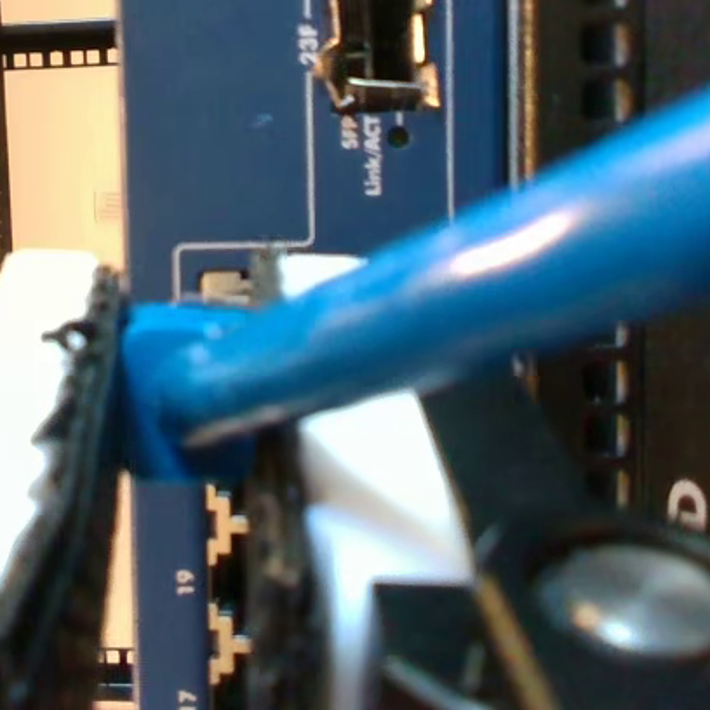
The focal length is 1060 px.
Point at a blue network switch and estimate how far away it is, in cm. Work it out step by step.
Pixel: (244, 160)
Endpoints: (123, 88), (504, 85)
Size in pixels = √((504 − 123)² + (88 − 85)²) = 381 px
Actual size ≈ 4.2 cm
Distance = focal length × actual size / size in pixels = 1060 × 4.2 / 381 = 11.7 cm
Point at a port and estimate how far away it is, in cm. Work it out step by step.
Pixel: (375, 66)
Endpoints: (329, 40), (424, 34)
Size in pixels = √((424 − 329)² + (40 − 34)²) = 95 px
Actual size ≈ 1.0 cm
Distance = focal length × actual size / size in pixels = 1060 × 1.0 / 95 = 11.2 cm
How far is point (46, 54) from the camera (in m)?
0.815
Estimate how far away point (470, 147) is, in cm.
11.6
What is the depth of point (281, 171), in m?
0.120
